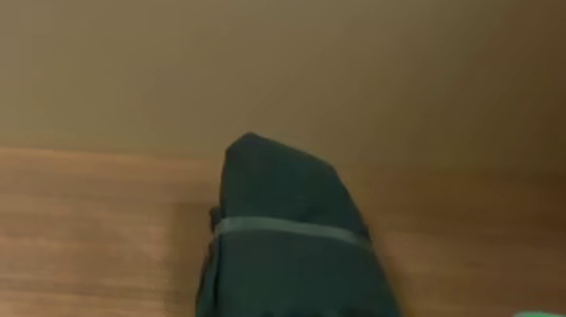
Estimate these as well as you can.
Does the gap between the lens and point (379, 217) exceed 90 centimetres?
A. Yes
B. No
B. No
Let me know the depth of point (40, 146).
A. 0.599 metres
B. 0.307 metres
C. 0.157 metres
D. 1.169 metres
A. 0.599 metres
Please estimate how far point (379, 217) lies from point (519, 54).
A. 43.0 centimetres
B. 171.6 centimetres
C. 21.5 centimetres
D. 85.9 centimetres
C. 21.5 centimetres
